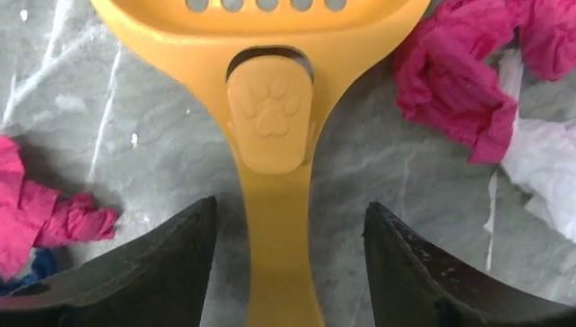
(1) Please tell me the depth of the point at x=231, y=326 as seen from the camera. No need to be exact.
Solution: 6 in.
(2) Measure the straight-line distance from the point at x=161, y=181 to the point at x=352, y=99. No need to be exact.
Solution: 3 in.
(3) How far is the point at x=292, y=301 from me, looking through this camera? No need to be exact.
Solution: 6 in.
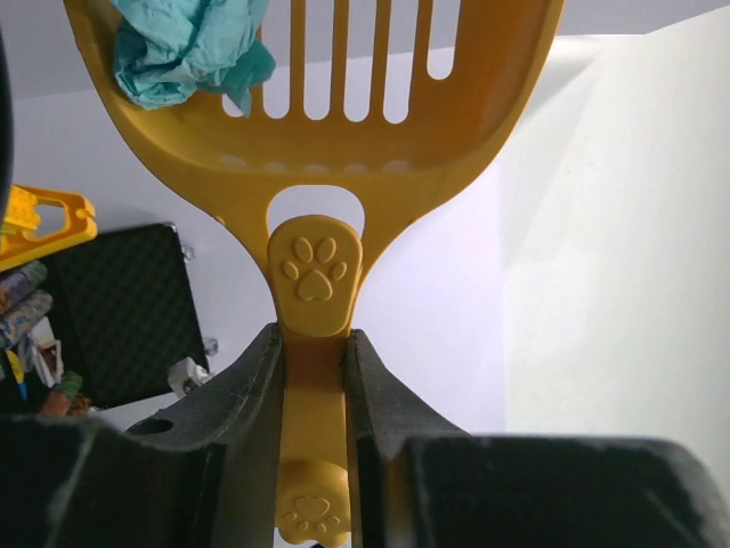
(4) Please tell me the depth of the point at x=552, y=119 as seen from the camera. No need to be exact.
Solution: 41 in.
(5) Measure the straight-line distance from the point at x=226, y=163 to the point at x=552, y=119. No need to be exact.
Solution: 41 in.
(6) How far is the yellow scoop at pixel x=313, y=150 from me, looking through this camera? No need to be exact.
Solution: 5 in.
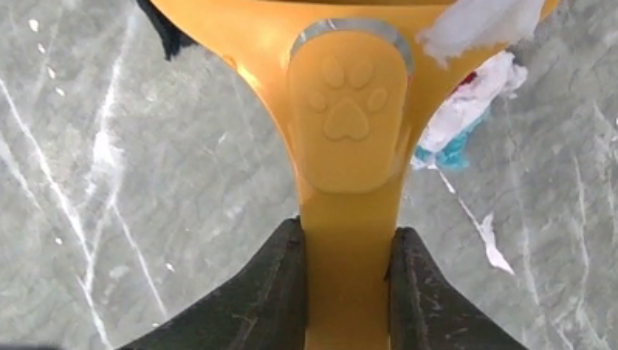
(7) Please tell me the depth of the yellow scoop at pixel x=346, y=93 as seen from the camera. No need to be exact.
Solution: 5 in.
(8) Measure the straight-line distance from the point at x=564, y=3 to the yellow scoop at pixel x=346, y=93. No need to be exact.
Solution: 8 in.
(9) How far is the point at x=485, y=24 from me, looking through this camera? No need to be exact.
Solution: 5 in.
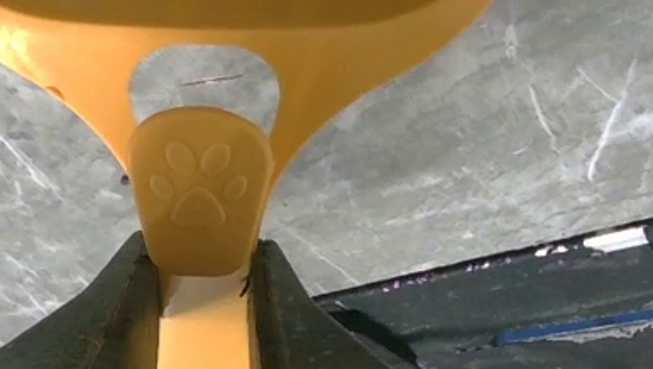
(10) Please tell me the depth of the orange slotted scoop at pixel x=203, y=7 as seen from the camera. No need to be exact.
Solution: 4 in.
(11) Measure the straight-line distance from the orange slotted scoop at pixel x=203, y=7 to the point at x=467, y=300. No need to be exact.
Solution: 9 in.
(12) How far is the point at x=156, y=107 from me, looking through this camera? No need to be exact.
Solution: 8 in.
